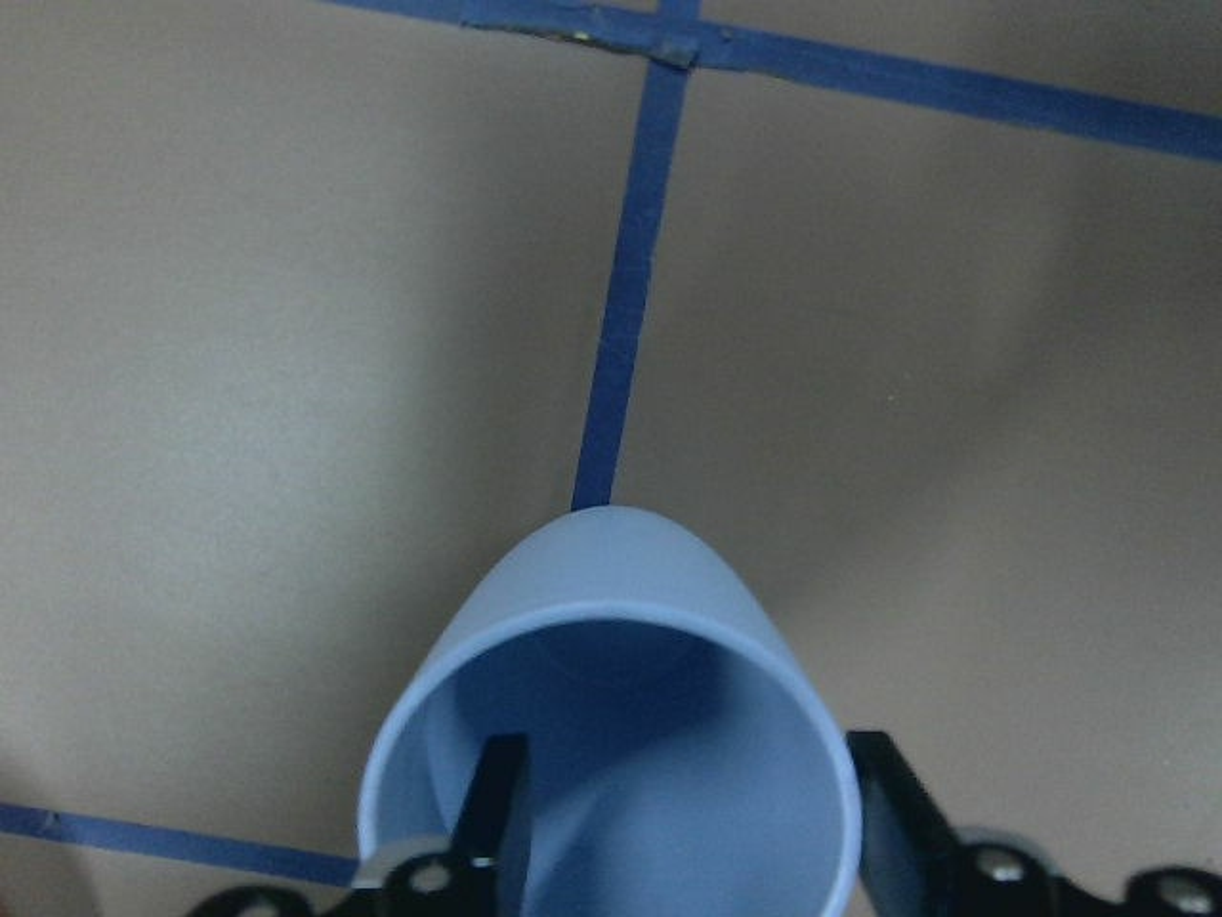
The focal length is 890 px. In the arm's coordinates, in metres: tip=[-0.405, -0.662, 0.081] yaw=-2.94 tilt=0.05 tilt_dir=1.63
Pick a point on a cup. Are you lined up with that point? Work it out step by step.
Cup: pixel (694, 784)
Going straight down, the gripper lands at: (666, 631)
Gap right in the picture: about 0.003 m
Gap up in the picture: about -0.019 m
Picture right, in the arm's axes = (cos(yaw), sin(yaw)) = (cos(-2.94), sin(-2.94)) = (-0.980, -0.200)
Picture up, in the arm's axes = (-sin(yaw), cos(yaw)) = (0.200, -0.980)
Move = gap right * picture right + gap up * picture up = 0.003 * (-0.980, -0.200) + (-0.019) * (0.200, -0.980) = (-0.007, 0.018) m
New position = tip + move = (-0.405, -0.662) + (-0.007, 0.018) = (-0.412, -0.644) m
Length of the move = sqrt((-0.007)^2 + 0.018^2) = 0.019 m
Lined up (within 0.02 m)? 0.019 < 0.02, so yes
